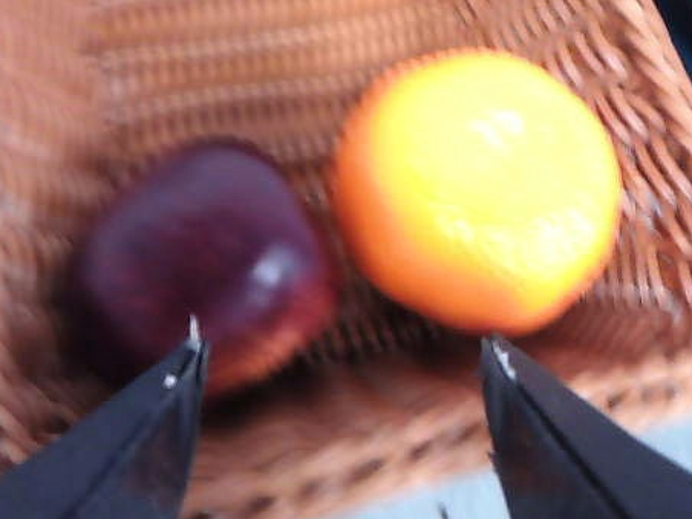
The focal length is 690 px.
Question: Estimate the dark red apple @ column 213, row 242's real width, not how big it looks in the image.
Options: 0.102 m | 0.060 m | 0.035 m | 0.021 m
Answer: 0.060 m

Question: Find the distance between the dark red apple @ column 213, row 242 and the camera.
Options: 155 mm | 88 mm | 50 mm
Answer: 155 mm

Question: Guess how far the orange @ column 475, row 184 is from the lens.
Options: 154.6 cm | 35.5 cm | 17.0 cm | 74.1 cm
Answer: 17.0 cm

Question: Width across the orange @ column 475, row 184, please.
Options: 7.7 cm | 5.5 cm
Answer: 7.7 cm

